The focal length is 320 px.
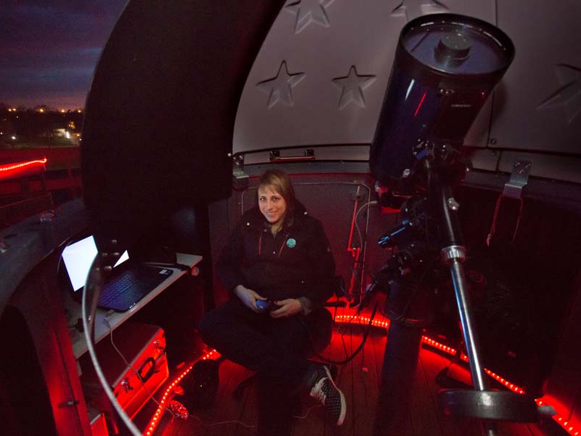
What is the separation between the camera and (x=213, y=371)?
2.00 meters

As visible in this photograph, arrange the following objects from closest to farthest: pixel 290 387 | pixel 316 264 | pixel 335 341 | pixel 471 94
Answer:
pixel 471 94 → pixel 290 387 → pixel 316 264 → pixel 335 341

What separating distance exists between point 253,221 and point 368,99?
1.42 m

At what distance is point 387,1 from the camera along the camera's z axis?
219cm

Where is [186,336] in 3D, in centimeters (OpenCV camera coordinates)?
(-72, 82, 220)

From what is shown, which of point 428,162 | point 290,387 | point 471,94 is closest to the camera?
point 428,162

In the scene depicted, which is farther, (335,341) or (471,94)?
(335,341)

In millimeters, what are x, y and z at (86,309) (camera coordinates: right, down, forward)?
(-371, 165, 571)

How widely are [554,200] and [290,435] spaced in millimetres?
1971

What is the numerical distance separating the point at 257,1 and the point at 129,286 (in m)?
1.57

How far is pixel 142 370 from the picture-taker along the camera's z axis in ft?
5.53

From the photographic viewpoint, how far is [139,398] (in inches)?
66.4

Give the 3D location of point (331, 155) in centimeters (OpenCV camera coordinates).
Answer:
(37, -57, 290)

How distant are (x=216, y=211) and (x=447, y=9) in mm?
2126

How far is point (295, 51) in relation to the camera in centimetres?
246

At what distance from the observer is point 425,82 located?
50.0 inches

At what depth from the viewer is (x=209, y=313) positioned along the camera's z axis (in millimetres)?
1975

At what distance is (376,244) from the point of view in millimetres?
2659

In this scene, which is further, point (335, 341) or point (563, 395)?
point (335, 341)

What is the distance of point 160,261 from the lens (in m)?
2.03

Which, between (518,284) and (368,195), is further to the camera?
(368,195)

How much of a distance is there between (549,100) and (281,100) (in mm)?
1859

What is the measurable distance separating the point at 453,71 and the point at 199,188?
1.09 meters
